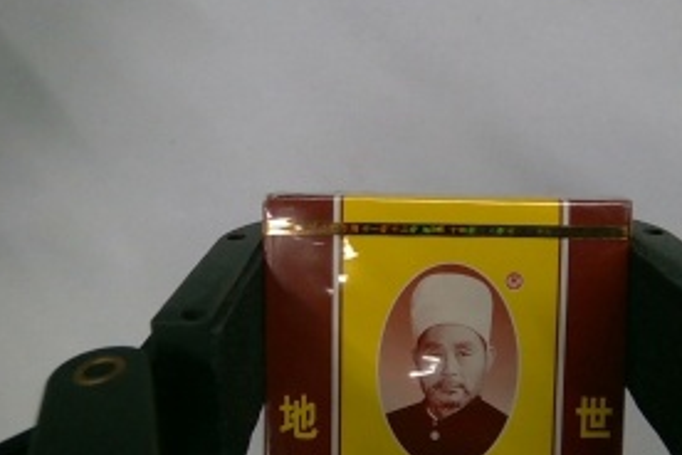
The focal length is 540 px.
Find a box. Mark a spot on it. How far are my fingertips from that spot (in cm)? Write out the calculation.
Where the fingertips would meet: at (436, 248), depth: about 11.2 cm
Box: at (443, 300), depth: about 8.4 cm
Ahead = object depth - fingertip depth = 8.4 - 11.2 = -2.8 cm
Right of the fingertips: about -0.1 cm
Down from the fingertips: about 0.6 cm
Straight-line distance = sqrt(ahead^2 + right^2 + down^2) = sqrt((-2.8)^2 + (-0.1)^2 + 0.6^2) = 2.9 cm
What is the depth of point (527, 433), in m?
0.084
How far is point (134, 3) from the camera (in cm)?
18.9
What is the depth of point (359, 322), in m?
0.084
